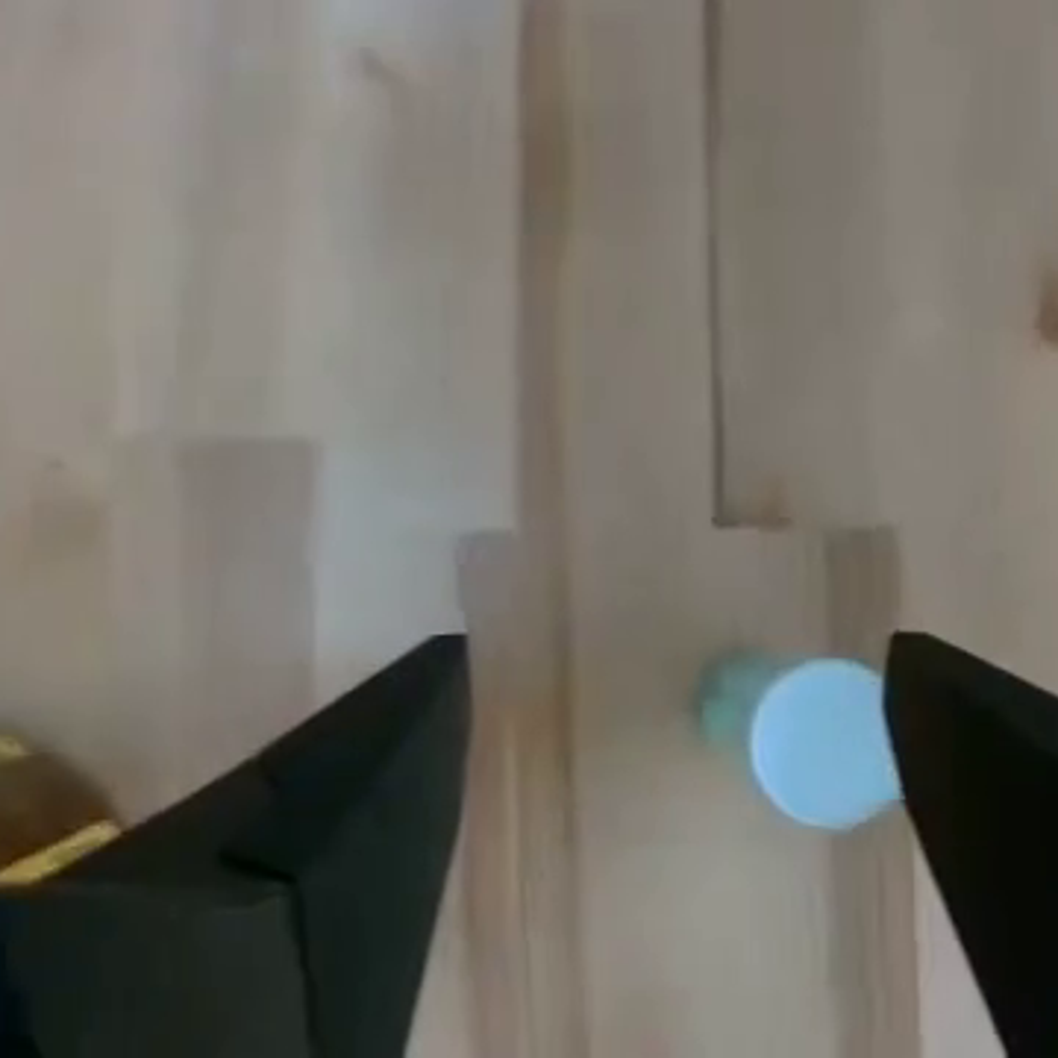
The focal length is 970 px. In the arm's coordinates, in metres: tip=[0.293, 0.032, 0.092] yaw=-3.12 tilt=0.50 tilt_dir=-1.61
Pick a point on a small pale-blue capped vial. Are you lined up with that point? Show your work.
Small pale-blue capped vial: pixel (800, 730)
Spot straight below the gripper: (643, 677)
Offset right in the picture ≈ 0.021 m
Offset up in the picture ≈ -0.007 m
Picture right, in the arm's axes = (cos(yaw), sin(yaw)) = (cos(-3.12), sin(-3.12)) = (-1.000, -0.022)
Picture up, in the arm's axes = (-sin(yaw), cos(yaw)) = (0.022, -1.000)
Move = offset right · picture right + offset up · picture up = 0.021 · (-1.000, -0.022) + (-0.007) · (0.022, -1.000) = (-0.021, 0.007) m
Target = tip + move = (0.293, 0.032) + (-0.021, 0.007) = (0.272, 0.039) m
Length of the move = √((-0.021)² + 0.007²) = 0.022 m
Lined up (within 0.02 m)? 0.022 ≥ 0.02, so no
